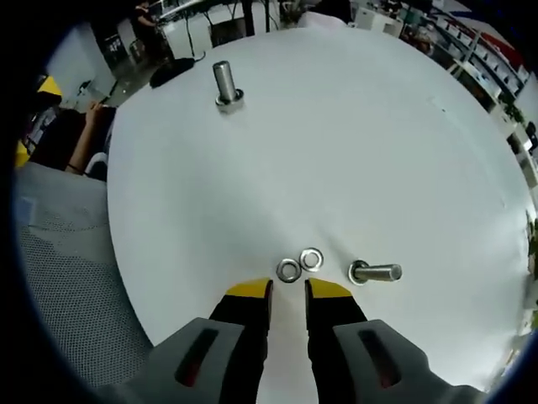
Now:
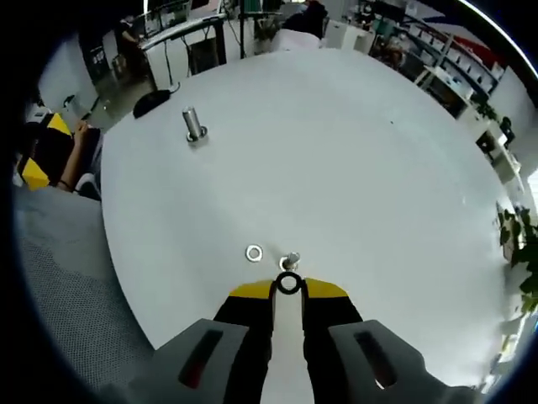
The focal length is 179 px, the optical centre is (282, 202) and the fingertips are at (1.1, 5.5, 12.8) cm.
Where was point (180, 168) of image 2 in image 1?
[205, 138]
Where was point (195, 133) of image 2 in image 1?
[227, 95]
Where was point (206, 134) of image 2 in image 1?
[241, 97]
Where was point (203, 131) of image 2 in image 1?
[238, 94]
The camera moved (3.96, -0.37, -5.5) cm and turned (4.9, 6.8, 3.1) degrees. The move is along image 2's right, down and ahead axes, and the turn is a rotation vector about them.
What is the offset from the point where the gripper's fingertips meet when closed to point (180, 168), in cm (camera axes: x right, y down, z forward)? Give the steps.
Match in image 1: (205, 138)
Lens distortion: too large to triangulate
Estimated depth ≈ 23.4 cm
Right of the camera ≈ -15.3 cm
Down from the camera ≈ -5.0 cm
From the fingertips = (right, down, depth) - fingertips = (-15.3, -5.0, 23.4) - (1.1, 5.5, 12.8) = (-16.4, -10.5, 10.6) cm
Would the fingertips close on that exact spot? no
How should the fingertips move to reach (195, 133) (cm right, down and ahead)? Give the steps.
Match in image 1: (227, 95)
Lens distortion: too large to triangulate
Estimated depth ≈ 23.5 cm
Right of the camera ≈ -13.2 cm
Down from the camera ≈ -10.5 cm
From the fingertips = (right, down, depth) - fingertips = (-13.2, -10.5, 23.5) - (1.1, 5.5, 12.8) = (-14.3, -16.0, 10.7) cm
Would the fingertips close on that exact spot? no
